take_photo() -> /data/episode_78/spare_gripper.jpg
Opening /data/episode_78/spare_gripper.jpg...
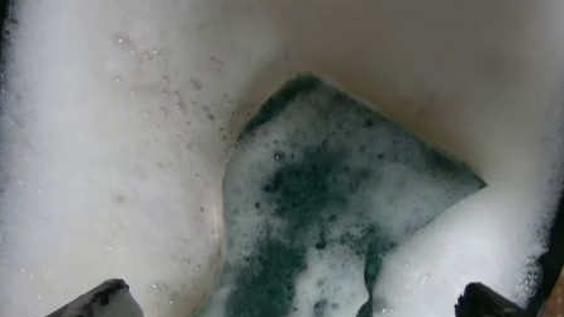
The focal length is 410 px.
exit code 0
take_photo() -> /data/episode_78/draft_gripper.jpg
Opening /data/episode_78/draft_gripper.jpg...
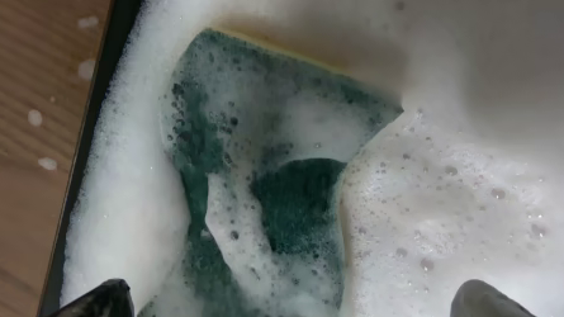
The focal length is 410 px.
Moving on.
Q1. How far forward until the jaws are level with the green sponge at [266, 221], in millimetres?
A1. 46 mm

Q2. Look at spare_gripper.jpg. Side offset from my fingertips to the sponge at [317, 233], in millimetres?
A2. Right by 9 mm

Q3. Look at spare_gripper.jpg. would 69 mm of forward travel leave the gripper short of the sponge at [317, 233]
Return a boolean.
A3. False

